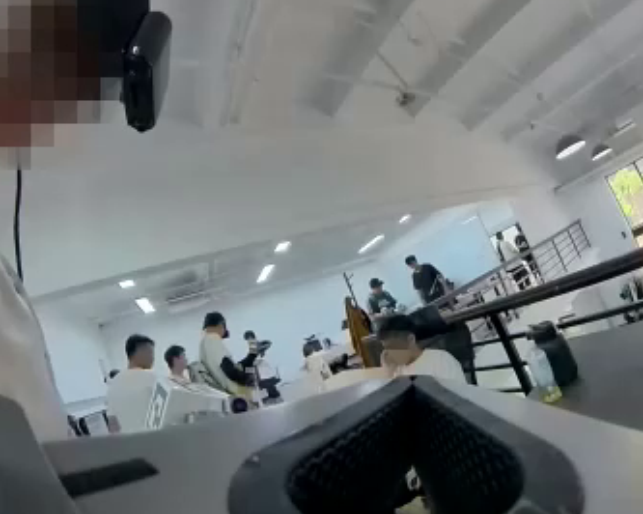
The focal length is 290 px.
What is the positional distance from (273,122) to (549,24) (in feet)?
12.210

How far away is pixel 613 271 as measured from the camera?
0.792 meters

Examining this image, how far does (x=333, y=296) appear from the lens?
22.258ft

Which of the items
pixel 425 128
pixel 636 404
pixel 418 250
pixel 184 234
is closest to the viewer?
pixel 636 404

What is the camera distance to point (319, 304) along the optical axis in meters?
6.725

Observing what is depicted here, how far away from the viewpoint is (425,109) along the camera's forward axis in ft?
12.827

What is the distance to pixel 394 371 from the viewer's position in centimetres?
143.4

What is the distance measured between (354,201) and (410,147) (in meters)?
1.348

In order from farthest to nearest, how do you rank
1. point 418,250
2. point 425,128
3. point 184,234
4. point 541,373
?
point 418,250, point 425,128, point 184,234, point 541,373

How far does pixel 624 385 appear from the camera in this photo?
0.494 m

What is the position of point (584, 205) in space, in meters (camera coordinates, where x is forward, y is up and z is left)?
(4.814, 1.180, -5.812)

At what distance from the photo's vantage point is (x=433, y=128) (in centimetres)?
410.0

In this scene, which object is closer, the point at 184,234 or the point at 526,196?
the point at 184,234

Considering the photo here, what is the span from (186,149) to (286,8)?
1538mm

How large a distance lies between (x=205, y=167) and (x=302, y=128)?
115.5 centimetres

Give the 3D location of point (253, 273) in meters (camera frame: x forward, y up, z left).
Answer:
(6.766, -0.362, 1.502)

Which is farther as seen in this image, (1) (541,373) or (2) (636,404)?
(1) (541,373)

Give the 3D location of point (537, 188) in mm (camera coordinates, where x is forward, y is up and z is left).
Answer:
(4988, 1495, -4498)

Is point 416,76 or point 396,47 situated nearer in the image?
point 396,47

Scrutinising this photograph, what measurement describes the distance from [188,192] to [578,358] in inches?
119.80

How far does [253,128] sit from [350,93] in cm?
109.6

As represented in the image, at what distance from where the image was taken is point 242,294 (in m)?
6.776

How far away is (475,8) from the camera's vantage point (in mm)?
2274
